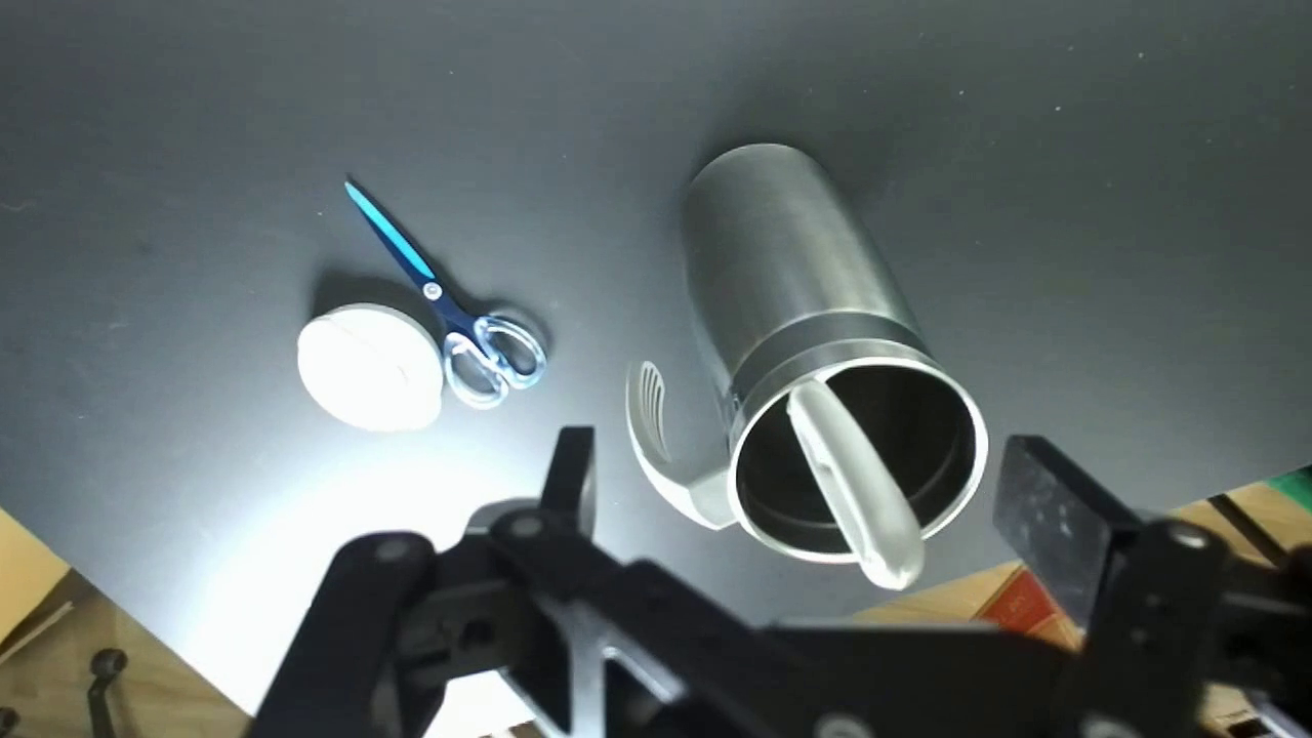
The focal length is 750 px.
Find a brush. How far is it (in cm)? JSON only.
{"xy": [860, 486], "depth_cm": 18.0}
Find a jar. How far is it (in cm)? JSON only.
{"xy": [801, 267], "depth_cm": 28.6}
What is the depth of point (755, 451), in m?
0.27
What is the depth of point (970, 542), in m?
0.59
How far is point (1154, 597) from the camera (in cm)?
9.3
